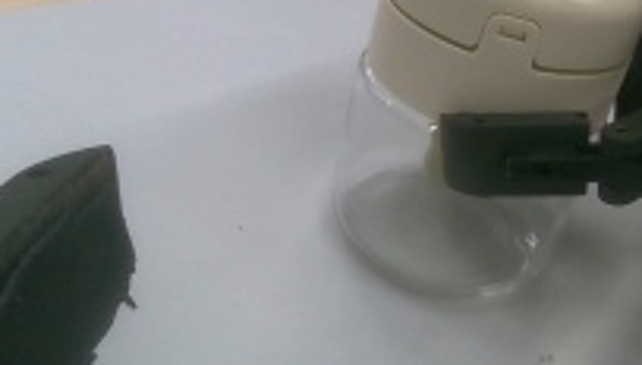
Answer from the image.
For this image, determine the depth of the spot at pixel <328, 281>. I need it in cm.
23.8 centimeters
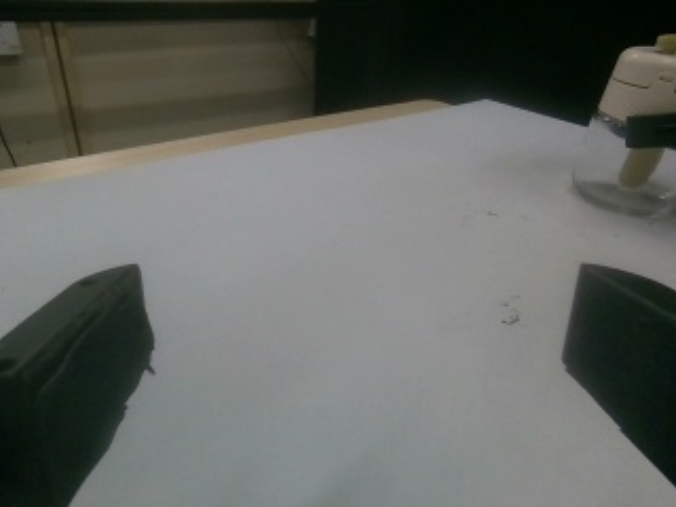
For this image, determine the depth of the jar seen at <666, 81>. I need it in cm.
32.9 centimeters
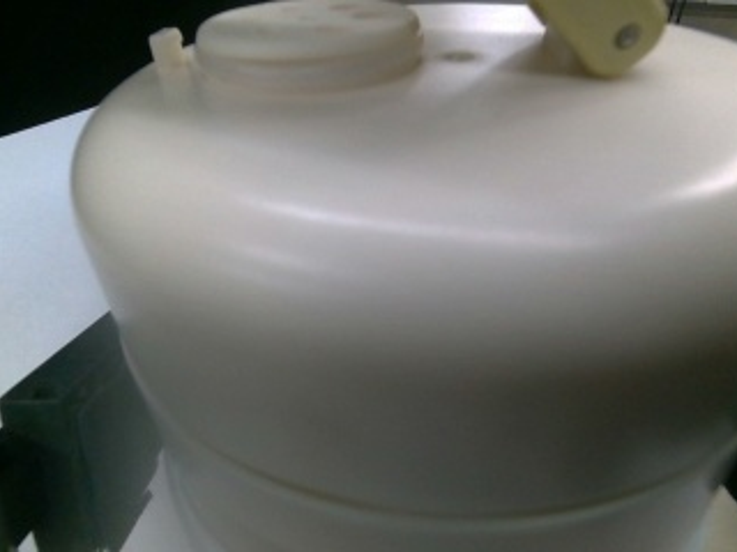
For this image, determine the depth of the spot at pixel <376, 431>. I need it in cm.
5.2 centimeters
